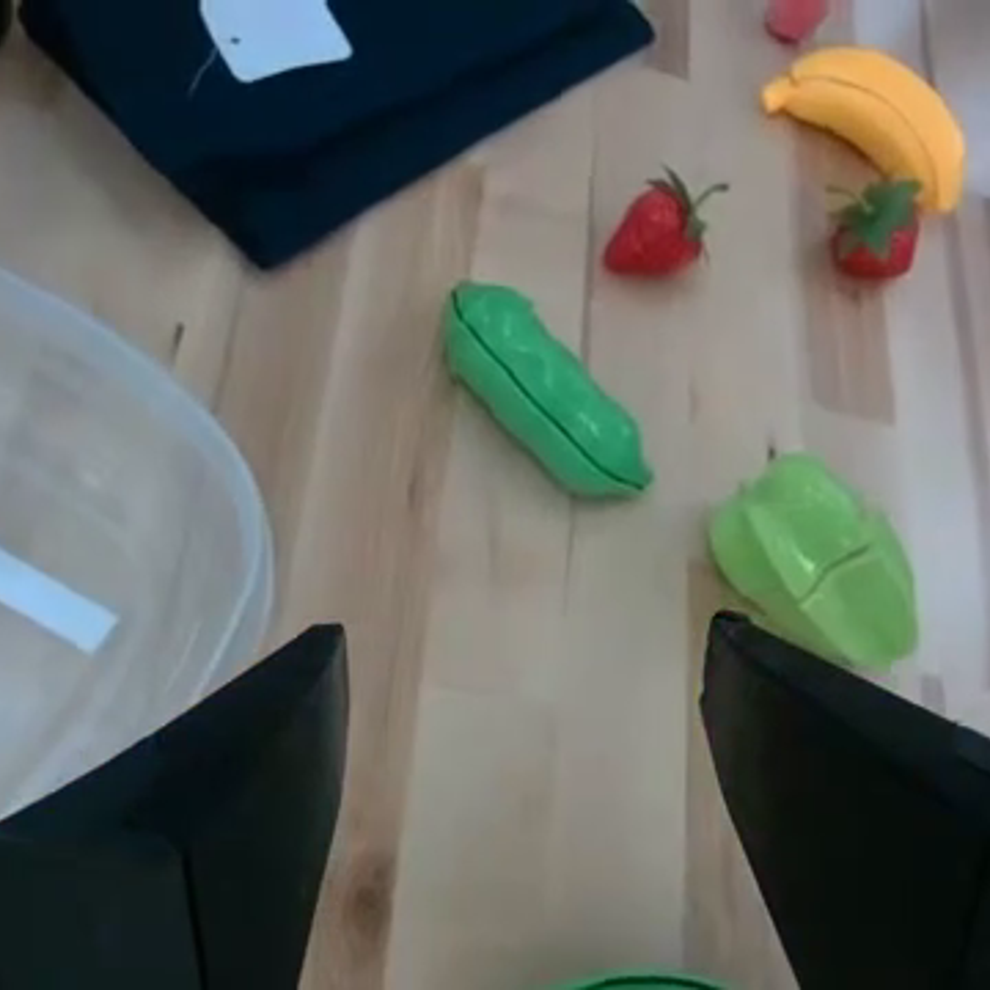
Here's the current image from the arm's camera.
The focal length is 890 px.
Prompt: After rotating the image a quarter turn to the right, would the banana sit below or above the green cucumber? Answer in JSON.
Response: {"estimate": "below"}

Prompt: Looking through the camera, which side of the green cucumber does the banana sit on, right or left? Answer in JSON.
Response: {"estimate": "right"}

